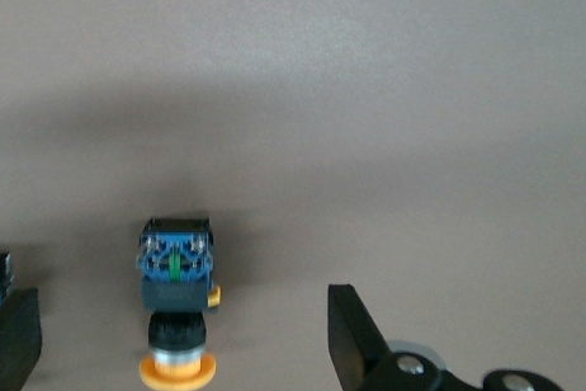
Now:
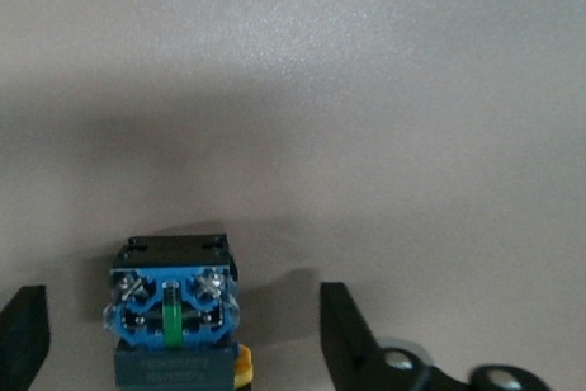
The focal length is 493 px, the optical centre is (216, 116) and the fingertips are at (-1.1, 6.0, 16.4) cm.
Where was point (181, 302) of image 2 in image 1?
[180, 255]
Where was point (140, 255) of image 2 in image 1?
[157, 228]
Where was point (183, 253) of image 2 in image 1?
[182, 227]
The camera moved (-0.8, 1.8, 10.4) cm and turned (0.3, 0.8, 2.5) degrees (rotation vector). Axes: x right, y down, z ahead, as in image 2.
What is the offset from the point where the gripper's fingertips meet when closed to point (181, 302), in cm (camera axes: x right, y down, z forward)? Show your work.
Same point in image 1: (180, 255)
Lens distortion: small
With the camera's turn undone = (180, 255) rotated by (-0.3, -0.8, -2.5) degrees = (179, 260)
Shift in y = 260 - 302 = -42 px
Pixels from centre = 260 - 116 = 144 px
Depth = (focal length * move down - pixels from centre * move ahead) / shift = (493 * 1.8 - 144 * 10.4) / (-42) = (887.4 - 1497.6) / (-42) = -610.2 / (-42) = 14.5 cm
Right of the camera = (x - centre x) * depth / focal length = (181 - 216) * 14.5 / 493 = -1.0 cm
Down from the camera = (y - centre y) * depth / focal length = (302 - 116) * 14.5 / 493 = 5.5 cm
Offset = (right, down, depth) - fingertips = (-1.0, 5.5, 14.5) - (-1.1, 6.0, 16.4) = (0.1, -0.5, -1.9) cm
Is that point where the fingertips would close? yes
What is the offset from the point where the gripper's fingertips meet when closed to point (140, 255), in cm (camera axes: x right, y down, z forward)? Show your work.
Same point in image 1: (157, 228)
Lens distortion: small, but there's too little parallax to triangulate reliably
Depth ~ 14.6 cm
Right of the camera = (x - centre x) * depth / focal length = (140 - 216) * 14.6 / 493 = -2.3 cm
Down from the camera = (y - centre y) * depth / focal length = (255 - 116) * 14.6 / 493 = 4.1 cm
Offset = (right, down, depth) - fingertips = (-2.3, 4.1, 14.6) - (-1.1, 6.0, 16.4) = (-1.2, -1.9, -1.8) cm
Is that point where the fingertips would close? no
